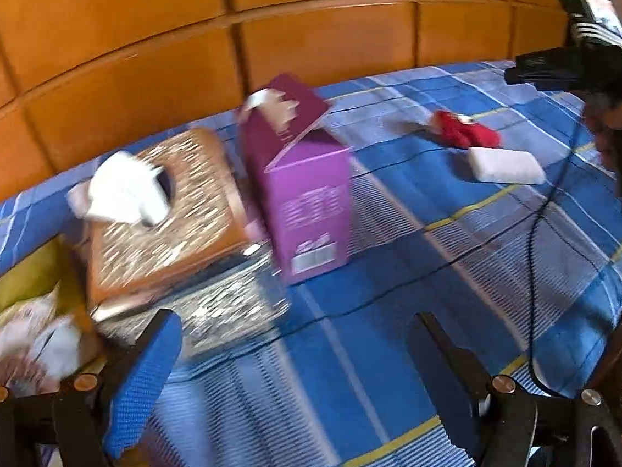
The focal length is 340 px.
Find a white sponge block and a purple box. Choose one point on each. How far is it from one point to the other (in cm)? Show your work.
White sponge block: at (493, 165), depth ~ 35.8 cm
Purple box: at (297, 165), depth ~ 21.1 cm
Difference in the image plane ~ 24.4 cm
Depth difference = 35.8 - 21.1 = 14.7 cm
Straight-line distance = sqrt(difference in the image plane**2 + depth difference**2) = sqrt(24.4**2 + 14.7**2) = 28.5 cm
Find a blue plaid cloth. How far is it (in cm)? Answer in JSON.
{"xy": [306, 435], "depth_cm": 18.9}
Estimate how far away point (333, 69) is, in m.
0.61
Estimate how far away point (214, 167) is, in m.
0.24
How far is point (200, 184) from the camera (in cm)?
22.4
